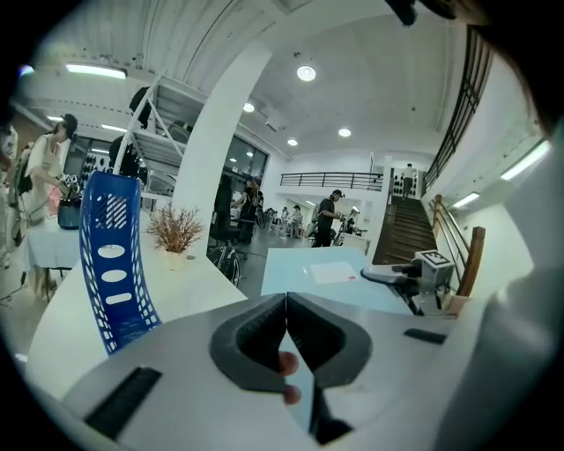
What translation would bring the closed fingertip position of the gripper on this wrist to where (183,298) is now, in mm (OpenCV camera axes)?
(-321, 169, 216)

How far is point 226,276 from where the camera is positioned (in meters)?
0.966

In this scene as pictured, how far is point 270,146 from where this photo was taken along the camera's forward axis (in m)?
6.582

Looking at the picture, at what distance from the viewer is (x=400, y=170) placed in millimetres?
4964

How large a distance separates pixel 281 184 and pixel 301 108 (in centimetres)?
384.8

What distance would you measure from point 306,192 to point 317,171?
1.260 m

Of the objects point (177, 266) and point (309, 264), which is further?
point (177, 266)

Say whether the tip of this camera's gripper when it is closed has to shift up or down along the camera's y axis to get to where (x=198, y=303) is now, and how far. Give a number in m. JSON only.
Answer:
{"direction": "down", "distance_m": 0.182}

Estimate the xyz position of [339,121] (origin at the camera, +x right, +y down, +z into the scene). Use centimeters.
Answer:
(235.2, -445.4, 451.3)

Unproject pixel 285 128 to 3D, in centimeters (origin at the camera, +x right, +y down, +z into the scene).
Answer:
(9.1, -486.1, 563.6)

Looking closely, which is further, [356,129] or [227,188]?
[356,129]

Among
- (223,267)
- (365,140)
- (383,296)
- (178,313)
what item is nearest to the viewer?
(383,296)

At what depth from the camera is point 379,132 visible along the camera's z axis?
13.832 ft

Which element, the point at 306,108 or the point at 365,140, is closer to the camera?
the point at 306,108

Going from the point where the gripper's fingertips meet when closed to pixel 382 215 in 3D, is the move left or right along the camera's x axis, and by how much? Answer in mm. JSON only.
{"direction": "right", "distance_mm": 1388}

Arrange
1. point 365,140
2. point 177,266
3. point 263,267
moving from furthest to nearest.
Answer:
point 365,140 > point 263,267 > point 177,266

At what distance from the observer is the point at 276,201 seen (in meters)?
7.111

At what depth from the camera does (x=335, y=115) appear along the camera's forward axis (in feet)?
13.992

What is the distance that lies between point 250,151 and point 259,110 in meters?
2.127

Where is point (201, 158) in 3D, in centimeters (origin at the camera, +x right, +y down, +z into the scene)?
(-52.5, -43.2, 70.9)

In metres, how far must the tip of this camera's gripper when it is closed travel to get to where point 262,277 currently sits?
1.632

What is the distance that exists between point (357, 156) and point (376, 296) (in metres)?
7.118

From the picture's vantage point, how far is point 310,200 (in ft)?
20.894

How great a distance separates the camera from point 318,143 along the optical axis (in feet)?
19.978

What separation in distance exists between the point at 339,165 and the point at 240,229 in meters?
5.998

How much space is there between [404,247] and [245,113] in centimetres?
736.6

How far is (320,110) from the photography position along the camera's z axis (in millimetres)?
4216
